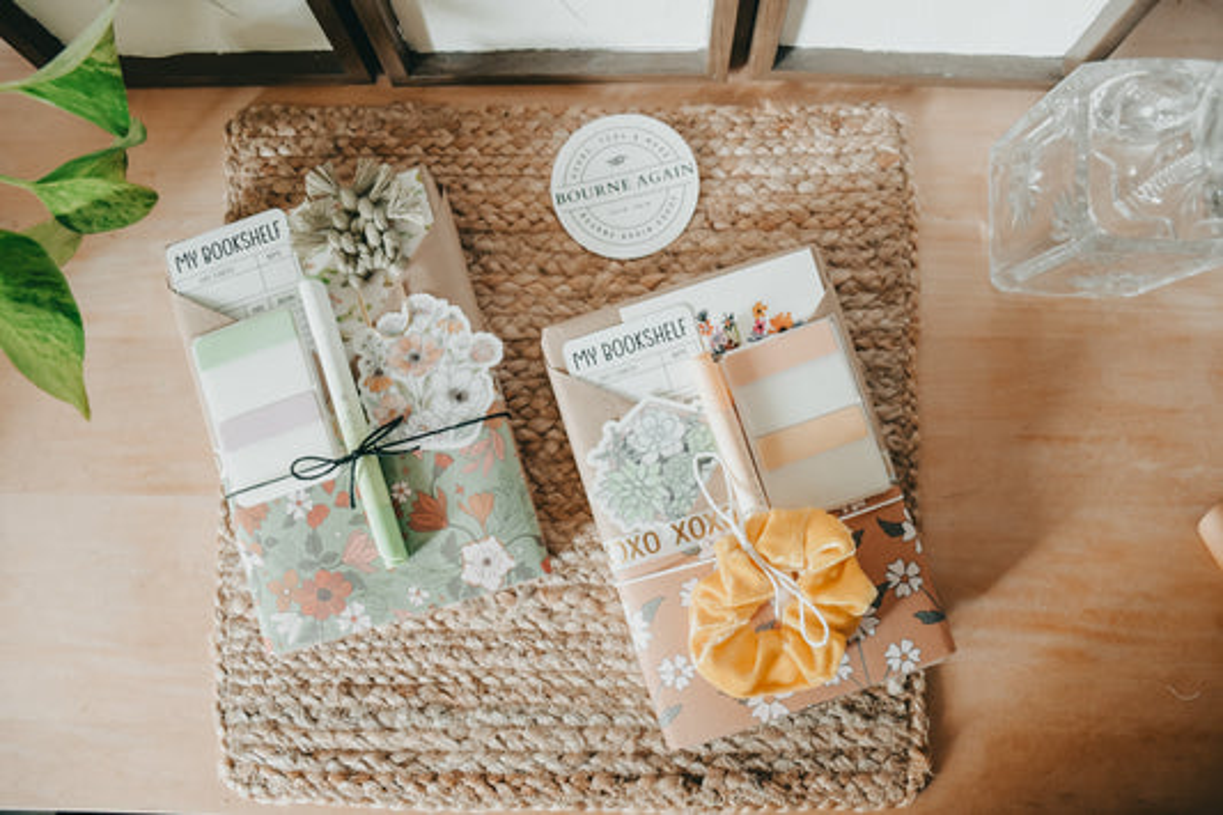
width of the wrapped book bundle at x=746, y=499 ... 13.7 cm
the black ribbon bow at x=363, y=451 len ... 13.9 cm
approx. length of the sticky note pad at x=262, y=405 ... 8.6 cm
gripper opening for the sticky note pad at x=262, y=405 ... 5.4 cm
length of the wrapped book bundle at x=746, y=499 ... 20.2 cm
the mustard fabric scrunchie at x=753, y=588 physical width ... 8.8 cm
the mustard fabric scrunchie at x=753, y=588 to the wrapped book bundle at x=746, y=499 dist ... 4.7 cm
